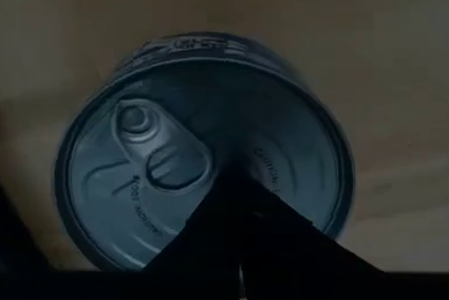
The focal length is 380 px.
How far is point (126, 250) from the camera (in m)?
0.129
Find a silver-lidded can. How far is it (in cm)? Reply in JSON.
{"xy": [203, 102], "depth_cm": 11.2}
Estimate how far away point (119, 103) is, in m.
0.112
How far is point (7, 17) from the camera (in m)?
0.111
